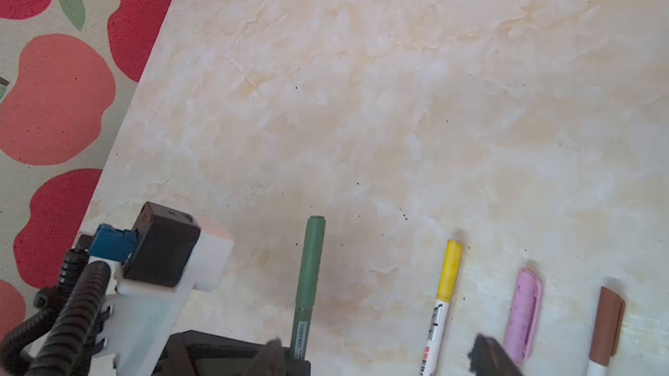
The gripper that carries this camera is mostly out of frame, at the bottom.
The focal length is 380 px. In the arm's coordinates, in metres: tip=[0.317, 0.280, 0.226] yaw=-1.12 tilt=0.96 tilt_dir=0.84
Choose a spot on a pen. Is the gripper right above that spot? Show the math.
Pen: pixel (454, 251)
Going straight down, the gripper lands at: (514, 327)
Error right in the image: about -0.036 m
Error up in the image: about 0.049 m
Image right, in the arm's axes = (cos(yaw), sin(yaw)) = (cos(-1.12), sin(-1.12)) = (0.436, -0.900)
Image up, in the arm's axes = (-sin(yaw), cos(yaw)) = (0.900, 0.436)
Move = error right * image right + error up * image up = -0.036 * (0.436, -0.900) + 0.049 * (0.900, 0.436) = (0.028, 0.054) m
Goal = tip + move = (0.317, 0.280) + (0.028, 0.054) = (0.345, 0.334) m
Distance to move = sqrt(0.028^2 + 0.054^2) = 0.061 m
Lined up (within 0.02 m)? 0.061 >= 0.02, so no
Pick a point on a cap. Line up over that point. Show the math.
Cap: pixel (613, 305)
Going straight down, the gripper lands at: (514, 327)
Error right in the image: about 0.062 m
Error up in the image: about 0.012 m
Image right, in the arm's axes = (cos(yaw), sin(yaw)) = (cos(-1.12), sin(-1.12)) = (0.436, -0.900)
Image up, in the arm's axes = (-sin(yaw), cos(yaw)) = (0.900, 0.436)
Move = error right * image right + error up * image up = 0.062 * (0.436, -0.900) + 0.012 * (0.900, 0.436) = (0.038, -0.051) m
Goal = tip + move = (0.317, 0.280) + (0.038, -0.051) = (0.355, 0.229) m
Distance to move = sqrt(0.038^2 + (-0.051)^2) = 0.064 m
Already lined up (within 0.02 m)? 0.064 >= 0.02, so no
